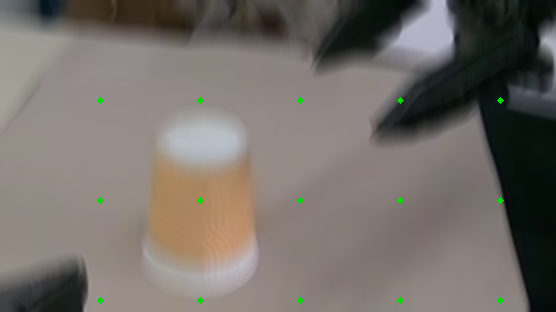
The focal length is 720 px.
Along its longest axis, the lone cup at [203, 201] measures 100 mm.
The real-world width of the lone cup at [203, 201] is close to 61 mm.
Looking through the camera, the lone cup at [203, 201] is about 404 mm away.
